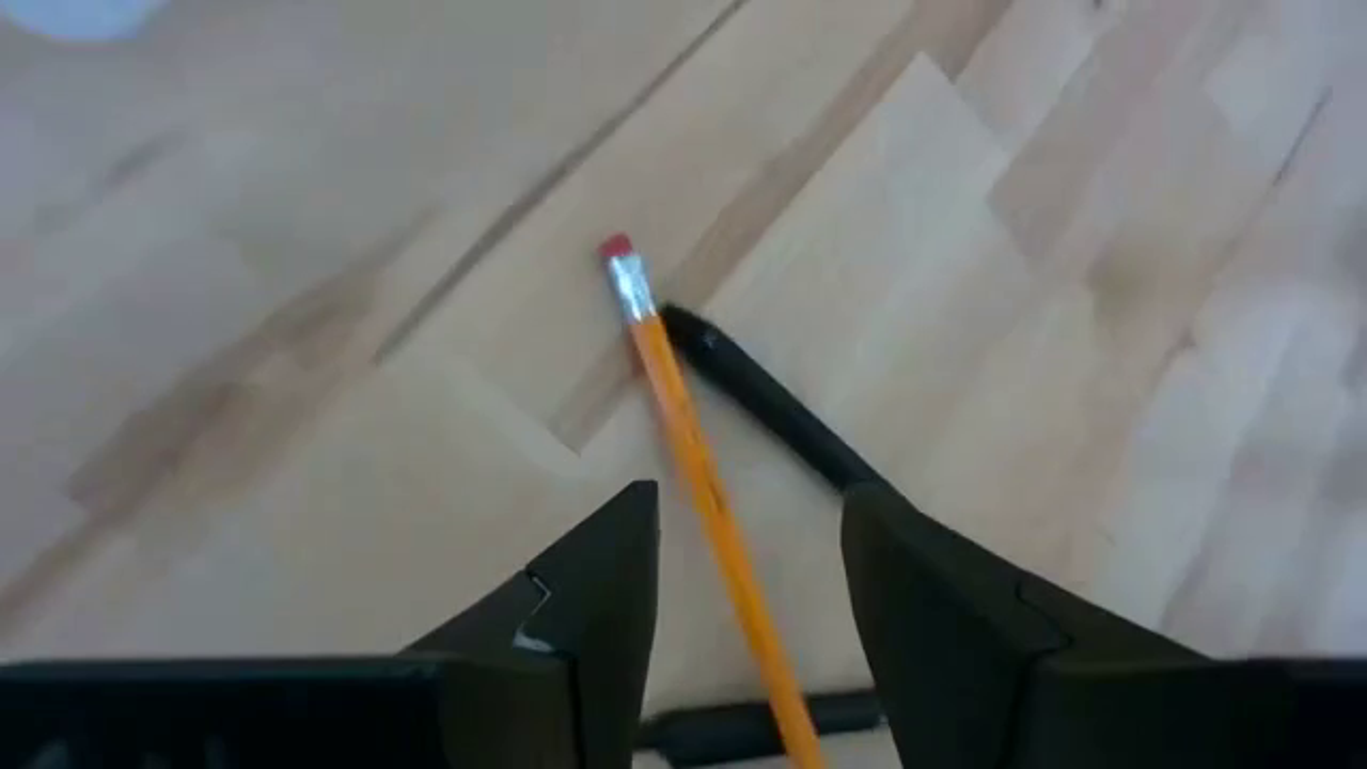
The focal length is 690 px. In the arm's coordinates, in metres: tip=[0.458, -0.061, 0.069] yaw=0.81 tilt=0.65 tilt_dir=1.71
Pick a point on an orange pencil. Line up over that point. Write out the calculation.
Orange pencil: at (682, 396)
Going straight down, the gripper lands at: (631, 507)
Offset right in the picture ≈ 0.008 m
Offset up in the picture ≈ 0.025 m
Picture right, in the arm's axes = (cos(yaw), sin(yaw)) = (cos(0.81), sin(0.81)) = (0.689, 0.724)
Picture up, in the arm's axes = (-sin(yaw), cos(yaw)) = (-0.724, 0.689)
Move = offset right * picture right + offset up * picture up = 0.008 * (0.689, 0.724) + 0.025 * (-0.724, 0.689) = (-0.013, 0.023) m
New position = tip + move = (0.458, -0.061) + (-0.013, 0.023) = (0.445, -0.038) m
Distance to move = sqrt((-0.013)^2 + 0.023^2) = 0.026 m
Lined up before the move (within 0.02 m)? 0.026 >= 0.02, so no
